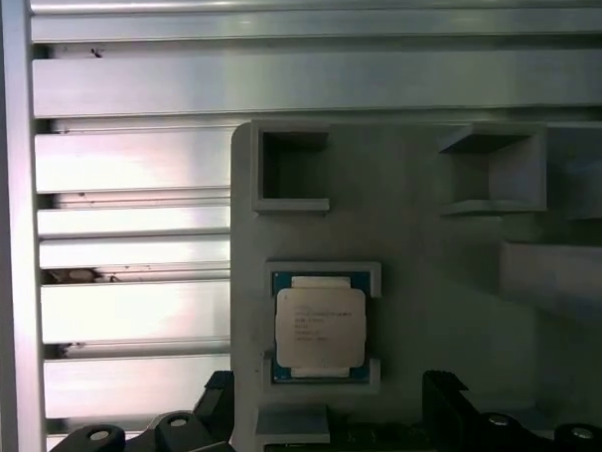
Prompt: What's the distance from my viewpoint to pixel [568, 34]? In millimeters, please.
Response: 213 millimeters

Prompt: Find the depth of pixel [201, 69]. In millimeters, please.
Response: 209 millimeters

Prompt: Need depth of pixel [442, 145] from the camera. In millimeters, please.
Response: 198 millimeters

